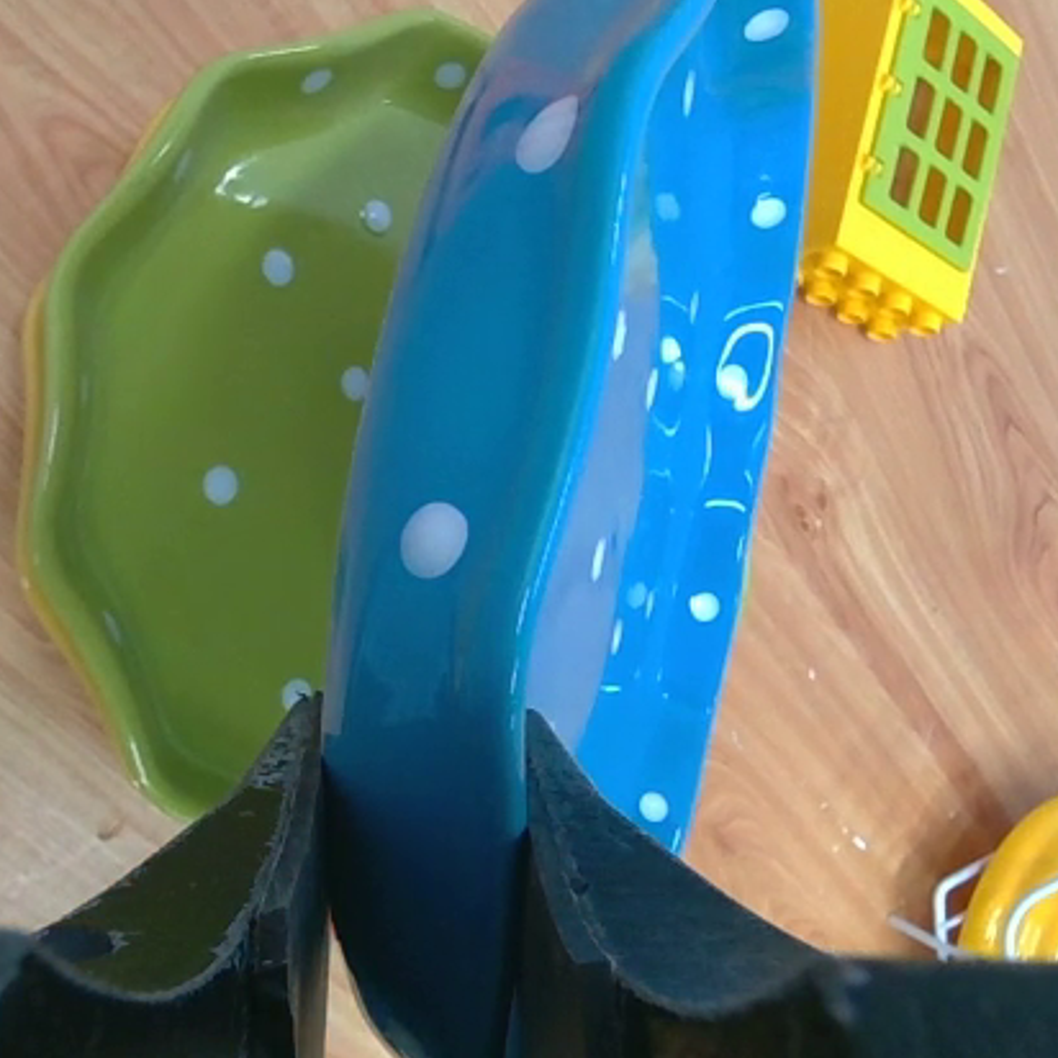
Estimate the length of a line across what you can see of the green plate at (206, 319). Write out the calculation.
Real size ≈ 13.0 cm
Opposite edges: (113, 730), (291, 46)
Apparent size = √((291 − 113)² + (730 − 46)²) = 707 px
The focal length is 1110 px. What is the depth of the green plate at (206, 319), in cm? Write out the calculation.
Distance = focal length × real size / apparent size = 1110 × 13.0 / 707 = 20.4 cm
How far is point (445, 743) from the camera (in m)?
0.11
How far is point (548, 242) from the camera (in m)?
0.11
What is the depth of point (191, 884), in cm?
8.7
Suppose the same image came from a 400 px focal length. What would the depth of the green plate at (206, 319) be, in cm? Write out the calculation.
Distance = focal length × real size / apparent size = 400 × 13.0 / 707 = 7.4 cm
